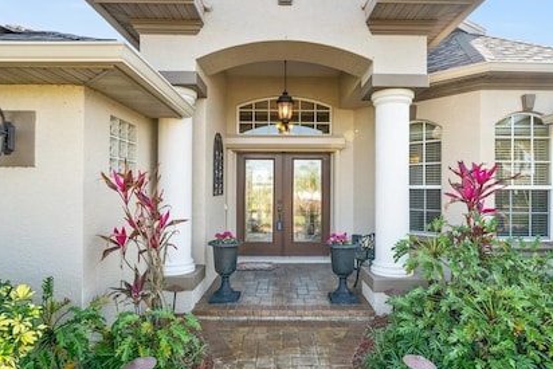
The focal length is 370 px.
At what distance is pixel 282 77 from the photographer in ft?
26.6

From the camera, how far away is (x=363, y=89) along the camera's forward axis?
576 cm

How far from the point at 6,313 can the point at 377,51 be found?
507 cm

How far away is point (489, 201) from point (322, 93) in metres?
3.99

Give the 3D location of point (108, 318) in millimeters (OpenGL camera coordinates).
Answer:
(-1993, -1599, -4447)

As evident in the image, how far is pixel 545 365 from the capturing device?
291 cm

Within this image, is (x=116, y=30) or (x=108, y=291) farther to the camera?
(x=116, y=30)

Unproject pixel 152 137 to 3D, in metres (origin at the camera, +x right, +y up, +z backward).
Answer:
(-1.89, 0.72, -5.74)

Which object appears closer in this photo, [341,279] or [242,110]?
[341,279]

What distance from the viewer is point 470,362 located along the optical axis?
3028 mm

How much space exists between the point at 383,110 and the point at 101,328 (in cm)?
445

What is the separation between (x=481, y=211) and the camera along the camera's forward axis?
4.00 m

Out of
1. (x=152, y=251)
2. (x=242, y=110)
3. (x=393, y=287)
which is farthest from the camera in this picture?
(x=242, y=110)

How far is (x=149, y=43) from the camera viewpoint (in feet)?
17.5

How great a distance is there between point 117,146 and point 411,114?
16.0 ft

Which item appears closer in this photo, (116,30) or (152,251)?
(152,251)

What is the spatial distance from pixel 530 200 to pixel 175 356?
605 centimetres

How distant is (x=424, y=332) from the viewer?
3467 millimetres

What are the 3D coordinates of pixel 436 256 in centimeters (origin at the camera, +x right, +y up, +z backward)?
(170, -77, -384)

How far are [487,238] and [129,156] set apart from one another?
4.49m

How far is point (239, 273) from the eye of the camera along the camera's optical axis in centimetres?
717

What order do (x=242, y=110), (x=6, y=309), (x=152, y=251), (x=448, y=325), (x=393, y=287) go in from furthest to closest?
(x=242, y=110) → (x=393, y=287) → (x=152, y=251) → (x=448, y=325) → (x=6, y=309)

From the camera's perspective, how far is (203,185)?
582 centimetres
